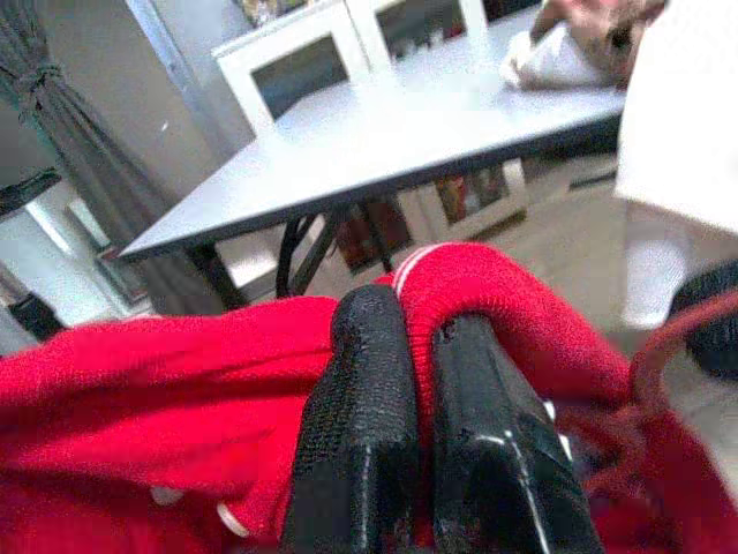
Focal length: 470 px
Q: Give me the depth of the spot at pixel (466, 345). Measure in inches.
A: 2.7 in
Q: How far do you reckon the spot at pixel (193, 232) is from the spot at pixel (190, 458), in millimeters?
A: 481 mm
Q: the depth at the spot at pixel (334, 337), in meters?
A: 0.079 m
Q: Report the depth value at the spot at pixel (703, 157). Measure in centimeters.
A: 33.1 cm
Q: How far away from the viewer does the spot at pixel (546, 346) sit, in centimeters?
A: 8.5 cm
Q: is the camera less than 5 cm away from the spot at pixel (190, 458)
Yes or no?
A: no
